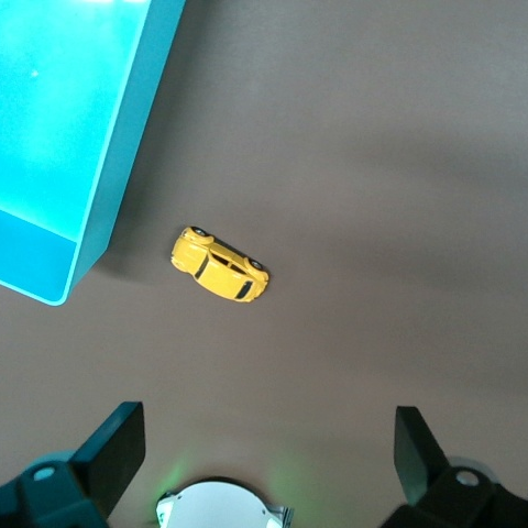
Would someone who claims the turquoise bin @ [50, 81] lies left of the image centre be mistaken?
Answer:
no
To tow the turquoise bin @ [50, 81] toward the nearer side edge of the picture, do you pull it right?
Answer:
no
